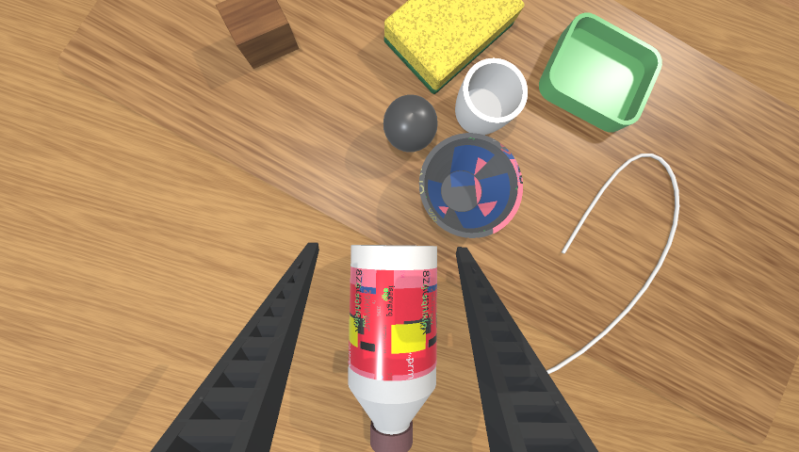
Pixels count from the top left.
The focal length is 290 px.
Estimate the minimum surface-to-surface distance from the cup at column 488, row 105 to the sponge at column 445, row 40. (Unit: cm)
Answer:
1.2
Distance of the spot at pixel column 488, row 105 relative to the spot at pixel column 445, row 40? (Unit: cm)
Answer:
6.3
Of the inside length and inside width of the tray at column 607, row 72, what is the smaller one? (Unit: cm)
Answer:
7.0
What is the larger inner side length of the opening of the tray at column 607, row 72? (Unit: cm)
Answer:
8.0
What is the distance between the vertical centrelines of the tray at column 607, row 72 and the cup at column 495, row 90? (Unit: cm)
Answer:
11.1
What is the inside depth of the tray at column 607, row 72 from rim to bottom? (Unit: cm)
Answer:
1.3
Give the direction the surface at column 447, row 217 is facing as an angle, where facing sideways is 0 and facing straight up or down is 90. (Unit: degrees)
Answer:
35
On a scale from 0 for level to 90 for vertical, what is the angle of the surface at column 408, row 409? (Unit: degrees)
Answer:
39
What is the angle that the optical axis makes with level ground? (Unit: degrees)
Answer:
85
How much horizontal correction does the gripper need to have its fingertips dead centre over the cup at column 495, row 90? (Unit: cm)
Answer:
14.5
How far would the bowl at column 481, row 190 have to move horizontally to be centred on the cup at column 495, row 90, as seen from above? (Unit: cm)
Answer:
7.4
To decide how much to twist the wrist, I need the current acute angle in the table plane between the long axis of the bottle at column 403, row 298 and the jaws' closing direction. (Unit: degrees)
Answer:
89
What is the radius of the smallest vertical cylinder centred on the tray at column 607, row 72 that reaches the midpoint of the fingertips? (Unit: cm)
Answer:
24.4
